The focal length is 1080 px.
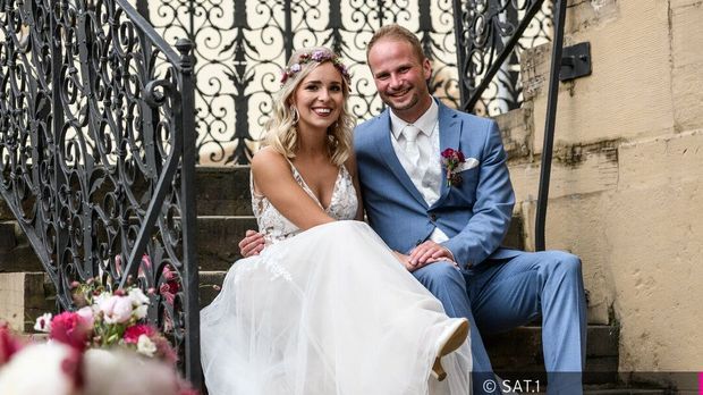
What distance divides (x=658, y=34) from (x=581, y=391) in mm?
1828

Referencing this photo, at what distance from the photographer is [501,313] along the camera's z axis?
13.9ft

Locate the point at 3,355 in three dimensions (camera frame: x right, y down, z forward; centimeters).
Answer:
(-38, 17, 118)

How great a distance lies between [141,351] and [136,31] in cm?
249

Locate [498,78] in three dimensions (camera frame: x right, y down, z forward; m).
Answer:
(1.06, -0.86, 7.82)

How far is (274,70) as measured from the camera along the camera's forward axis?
25.8ft

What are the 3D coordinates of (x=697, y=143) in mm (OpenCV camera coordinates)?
(1461, -227, 4562)

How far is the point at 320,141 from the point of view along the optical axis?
457 centimetres

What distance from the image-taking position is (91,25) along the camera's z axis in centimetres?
442

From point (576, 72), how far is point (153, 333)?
359 cm

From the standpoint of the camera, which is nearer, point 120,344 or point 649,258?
point 120,344

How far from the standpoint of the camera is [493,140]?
4570mm

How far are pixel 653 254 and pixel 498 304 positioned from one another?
0.91 m

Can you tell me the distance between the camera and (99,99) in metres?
4.36

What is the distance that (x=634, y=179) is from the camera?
491 cm

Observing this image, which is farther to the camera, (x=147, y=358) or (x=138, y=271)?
(x=138, y=271)

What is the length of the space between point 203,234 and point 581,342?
208 cm

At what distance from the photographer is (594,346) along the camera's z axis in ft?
16.0

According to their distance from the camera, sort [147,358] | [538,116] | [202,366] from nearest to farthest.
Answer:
[147,358], [202,366], [538,116]

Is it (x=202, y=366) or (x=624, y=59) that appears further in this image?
(x=624, y=59)

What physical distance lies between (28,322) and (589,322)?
2.57 metres

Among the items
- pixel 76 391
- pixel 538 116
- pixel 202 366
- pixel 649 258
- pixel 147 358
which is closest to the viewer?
pixel 76 391

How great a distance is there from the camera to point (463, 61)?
617 centimetres
